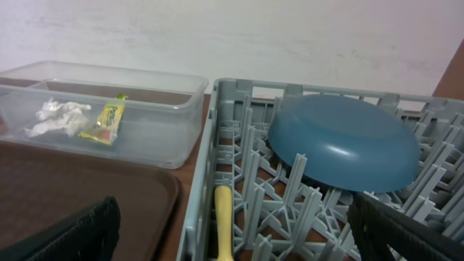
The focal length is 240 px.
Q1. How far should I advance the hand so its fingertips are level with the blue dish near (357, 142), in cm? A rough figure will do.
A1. Counting only the direction the gripper points, the blue dish near (357, 142) is ahead of the jaw tips by 17 centimeters.

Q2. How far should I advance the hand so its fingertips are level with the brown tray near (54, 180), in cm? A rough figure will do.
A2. Counting only the direction the gripper points, the brown tray near (54, 180) is ahead of the jaw tips by 19 centimeters.

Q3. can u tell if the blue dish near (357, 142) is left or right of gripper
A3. For alignment with the blue dish near (357, 142), the direction of travel is right.

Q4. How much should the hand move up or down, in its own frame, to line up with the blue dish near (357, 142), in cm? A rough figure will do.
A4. The up/down move of the end effector in its own frame that lines it up with the blue dish near (357, 142) is 6 centimeters down.

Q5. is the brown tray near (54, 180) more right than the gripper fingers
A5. no

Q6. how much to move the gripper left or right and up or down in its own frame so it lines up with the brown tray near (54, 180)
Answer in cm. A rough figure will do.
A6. The in-plane displacement from the gripper axis to the brown tray near (54, 180) amounts to 24 centimeters left and 12 centimeters down.

